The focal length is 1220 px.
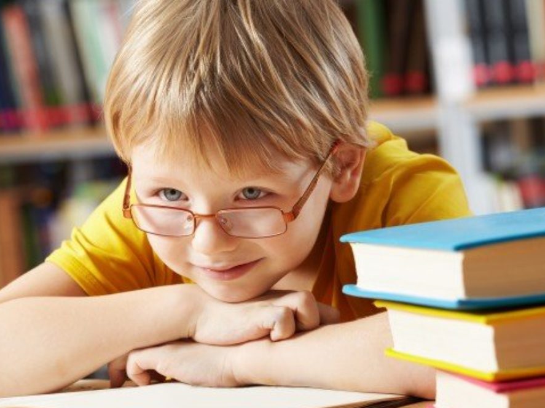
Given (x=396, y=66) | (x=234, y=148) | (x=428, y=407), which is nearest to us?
(x=428, y=407)

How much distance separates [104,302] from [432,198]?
349 mm

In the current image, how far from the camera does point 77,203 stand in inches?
111

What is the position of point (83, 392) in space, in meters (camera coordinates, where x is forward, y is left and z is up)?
(1.09, 0.17, -0.17)

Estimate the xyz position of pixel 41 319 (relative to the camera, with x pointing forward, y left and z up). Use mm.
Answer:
(1150, 218, -109)

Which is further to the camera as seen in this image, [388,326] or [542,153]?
[542,153]

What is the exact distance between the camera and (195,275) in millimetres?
1139

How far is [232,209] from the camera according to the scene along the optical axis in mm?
1051

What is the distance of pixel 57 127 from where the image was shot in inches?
110

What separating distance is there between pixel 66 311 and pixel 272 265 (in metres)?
0.20

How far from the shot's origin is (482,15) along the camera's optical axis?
2520 millimetres

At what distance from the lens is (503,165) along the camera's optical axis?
2679mm

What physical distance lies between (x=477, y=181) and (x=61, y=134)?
937 millimetres

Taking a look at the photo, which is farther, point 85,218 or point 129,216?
point 85,218

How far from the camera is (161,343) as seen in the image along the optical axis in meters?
1.11

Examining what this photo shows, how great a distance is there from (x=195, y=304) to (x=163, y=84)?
205 mm

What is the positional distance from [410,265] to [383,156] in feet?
1.66

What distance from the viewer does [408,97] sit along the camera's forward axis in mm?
2621

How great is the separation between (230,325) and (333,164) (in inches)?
7.4

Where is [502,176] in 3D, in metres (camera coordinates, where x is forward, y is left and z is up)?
(2.62, -0.49, 0.06)

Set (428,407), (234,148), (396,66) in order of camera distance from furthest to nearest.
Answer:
(396,66) → (234,148) → (428,407)

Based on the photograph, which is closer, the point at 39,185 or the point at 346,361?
the point at 346,361

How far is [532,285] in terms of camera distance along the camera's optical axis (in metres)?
0.77
